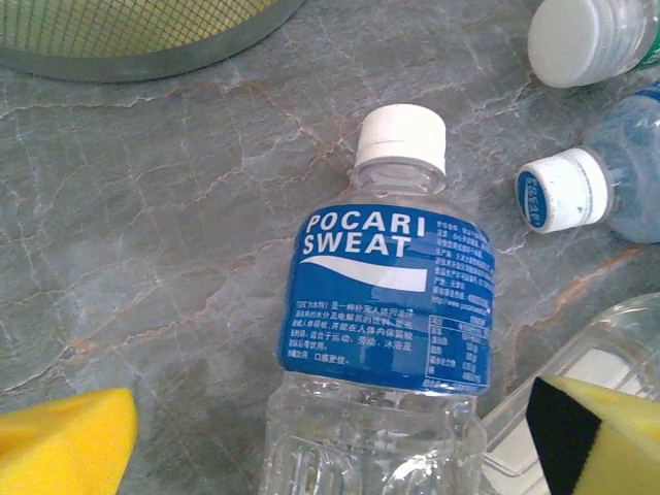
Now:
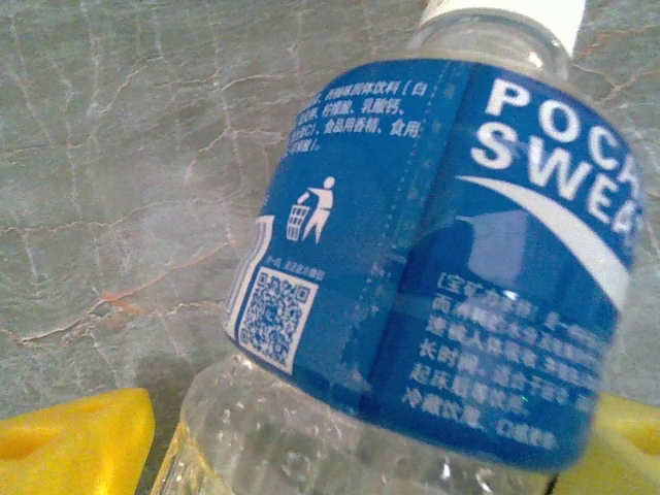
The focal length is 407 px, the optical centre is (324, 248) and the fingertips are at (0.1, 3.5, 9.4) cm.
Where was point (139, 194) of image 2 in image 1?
[85, 264]
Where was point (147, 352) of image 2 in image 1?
[109, 377]
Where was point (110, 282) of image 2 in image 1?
[72, 332]
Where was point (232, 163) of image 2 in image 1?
[151, 230]
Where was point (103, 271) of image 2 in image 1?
[65, 325]
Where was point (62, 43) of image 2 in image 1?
[6, 165]
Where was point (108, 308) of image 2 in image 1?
[73, 352]
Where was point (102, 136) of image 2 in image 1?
[49, 227]
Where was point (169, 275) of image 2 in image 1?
[117, 318]
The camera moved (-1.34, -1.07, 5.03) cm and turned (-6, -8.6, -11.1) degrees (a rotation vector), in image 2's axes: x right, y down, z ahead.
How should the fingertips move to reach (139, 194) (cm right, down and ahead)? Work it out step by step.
Same point in image 1: (85, 264)
Lens distortion: small, but the shift is too small to rely on once the turn is undone
Estimated depth: about 11.1 cm
Right of the camera = (x - centre x) * depth / focal length = (139 - 324) * 11.1 / 407 = -5.0 cm
Down from the camera = (y - centre y) * depth / focal length = (194 - 248) * 11.1 / 407 = -1.5 cm
Offset = (right, down, depth) - fingertips = (-5.0, -1.5, 11.1) - (0.1, 3.5, 9.4) = (-5.1, -5.0, 1.7) cm
Would the fingertips close on that exact spot? no
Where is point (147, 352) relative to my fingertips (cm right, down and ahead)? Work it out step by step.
Same point in image 1: (109, 377)
Lens distortion: small
Without the rotation = (109, 377) rotated by (6, 8.6, 11.1) degrees = (171, 291)
Disparity in y = 291 - 352 = -61 px
Pixels from centre = 291 - 248 = 43 px
Depth = (focal length * move down - pixels from centre * move ahead) / disparity = (407 * (-1.07) - 43 * 5.03) / (-61) = (-435.49 - 216.29) / (-61) = -651.78 / (-61) = 10.7 cm
Right of the camera = (x - centre x) * depth / focal length = (147 - 324) * 10.7 / 407 = -4.7 cm
Down from the camera = (y - centre y) * depth / focal length = (352 - 248) * 10.7 / 407 = 2.7 cm
Offset = (right, down, depth) - fingertips = (-4.7, 2.7, 10.7) - (0.1, 3.5, 9.4) = (-4.8, -0.8, 1.3) cm
Would the fingertips close on that exact spot? maybe
